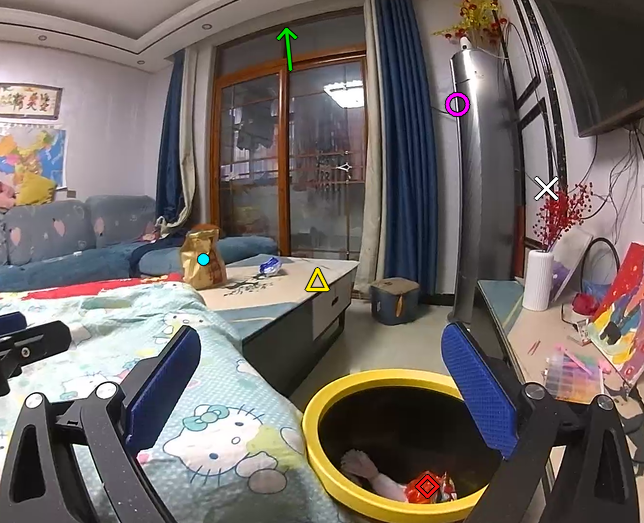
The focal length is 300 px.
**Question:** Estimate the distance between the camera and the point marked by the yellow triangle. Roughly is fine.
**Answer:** ~137 cm

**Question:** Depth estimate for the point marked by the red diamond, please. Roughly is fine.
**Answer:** ~33 cm

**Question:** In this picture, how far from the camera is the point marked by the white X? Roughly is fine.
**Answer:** ~116 cm

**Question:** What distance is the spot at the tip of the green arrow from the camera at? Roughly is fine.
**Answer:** ~231 cm

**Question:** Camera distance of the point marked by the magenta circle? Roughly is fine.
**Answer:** ~155 cm

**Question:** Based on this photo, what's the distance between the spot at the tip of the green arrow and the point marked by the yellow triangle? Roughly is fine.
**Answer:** ~262 cm

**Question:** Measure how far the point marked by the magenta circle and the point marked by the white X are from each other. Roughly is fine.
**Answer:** ~79 cm

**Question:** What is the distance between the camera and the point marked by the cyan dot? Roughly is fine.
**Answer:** ~115 cm

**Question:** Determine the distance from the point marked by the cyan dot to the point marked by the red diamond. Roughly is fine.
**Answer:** ~110 cm

